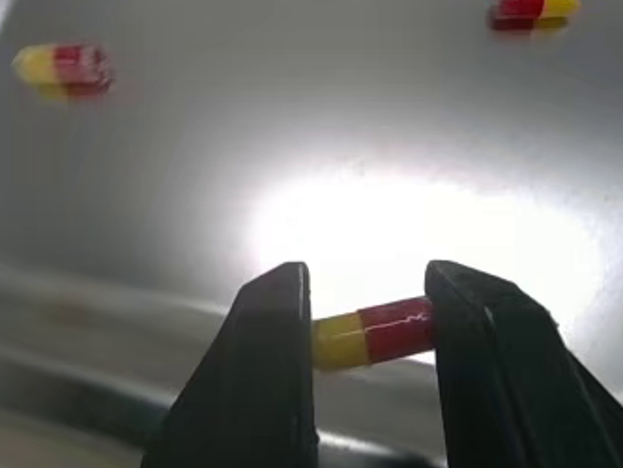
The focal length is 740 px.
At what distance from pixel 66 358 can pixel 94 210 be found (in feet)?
0.132

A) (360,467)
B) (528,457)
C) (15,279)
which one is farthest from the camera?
(15,279)

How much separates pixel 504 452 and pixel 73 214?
113mm

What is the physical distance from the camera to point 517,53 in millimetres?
165

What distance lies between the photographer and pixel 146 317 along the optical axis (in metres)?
0.148

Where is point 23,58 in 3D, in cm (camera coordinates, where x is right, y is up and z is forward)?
(-6.4, 3.9, 16.4)

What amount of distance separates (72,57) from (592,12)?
0.117 meters

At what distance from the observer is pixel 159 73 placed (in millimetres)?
166

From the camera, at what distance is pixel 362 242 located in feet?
0.488

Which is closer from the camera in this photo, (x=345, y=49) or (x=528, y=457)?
(x=528, y=457)

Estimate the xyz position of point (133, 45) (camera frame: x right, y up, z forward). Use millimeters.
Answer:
(-41, 43, 169)

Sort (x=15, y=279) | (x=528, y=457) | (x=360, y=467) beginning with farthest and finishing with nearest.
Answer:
(x=15, y=279), (x=360, y=467), (x=528, y=457)

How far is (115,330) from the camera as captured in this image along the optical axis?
14.5 centimetres

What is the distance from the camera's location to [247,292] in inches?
3.53

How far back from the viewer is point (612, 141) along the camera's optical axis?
0.156 meters

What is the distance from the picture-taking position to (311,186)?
15.4 cm

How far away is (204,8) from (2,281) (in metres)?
0.076

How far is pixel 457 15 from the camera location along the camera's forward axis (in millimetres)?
169

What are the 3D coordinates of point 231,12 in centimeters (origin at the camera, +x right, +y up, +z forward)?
(-1.9, 5.2, 17.2)

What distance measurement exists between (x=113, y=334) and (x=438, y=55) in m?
0.092

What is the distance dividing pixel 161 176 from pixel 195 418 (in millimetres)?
94

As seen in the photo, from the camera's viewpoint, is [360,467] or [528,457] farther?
[360,467]

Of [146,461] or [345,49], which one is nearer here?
[146,461]
